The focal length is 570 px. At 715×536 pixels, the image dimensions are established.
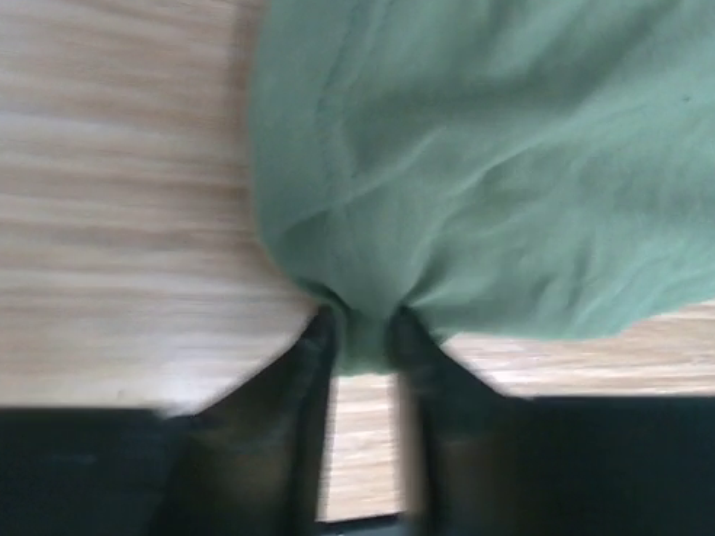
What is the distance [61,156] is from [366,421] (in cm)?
11.6

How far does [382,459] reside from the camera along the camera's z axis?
7.68 inches

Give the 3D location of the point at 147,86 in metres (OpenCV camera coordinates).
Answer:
(-0.040, -0.035, 0.109)

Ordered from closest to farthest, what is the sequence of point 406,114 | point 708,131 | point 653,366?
point 406,114 → point 708,131 → point 653,366

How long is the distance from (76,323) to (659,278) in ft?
0.549

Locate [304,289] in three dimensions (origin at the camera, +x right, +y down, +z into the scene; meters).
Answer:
(-0.013, 0.005, 0.143)

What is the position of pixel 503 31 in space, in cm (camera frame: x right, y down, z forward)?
(3.3, -5.3, 12.4)

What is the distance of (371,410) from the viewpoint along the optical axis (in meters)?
0.180

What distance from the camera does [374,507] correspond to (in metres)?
0.209

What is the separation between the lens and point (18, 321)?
129 millimetres

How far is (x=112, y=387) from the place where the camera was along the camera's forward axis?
0.480 feet

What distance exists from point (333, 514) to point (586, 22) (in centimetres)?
17.5

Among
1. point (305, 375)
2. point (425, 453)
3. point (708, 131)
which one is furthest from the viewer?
point (708, 131)

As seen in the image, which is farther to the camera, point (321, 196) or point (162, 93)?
point (321, 196)

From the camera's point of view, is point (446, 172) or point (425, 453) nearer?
point (425, 453)

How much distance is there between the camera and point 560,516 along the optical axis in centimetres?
3.3

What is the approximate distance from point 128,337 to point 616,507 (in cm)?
12.9

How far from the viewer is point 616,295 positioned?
17.8 cm

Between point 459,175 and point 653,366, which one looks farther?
point 653,366

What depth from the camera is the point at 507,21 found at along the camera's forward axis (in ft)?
0.403

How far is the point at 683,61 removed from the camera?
0.137 metres

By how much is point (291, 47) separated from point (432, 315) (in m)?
0.086

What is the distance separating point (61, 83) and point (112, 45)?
1.2 centimetres
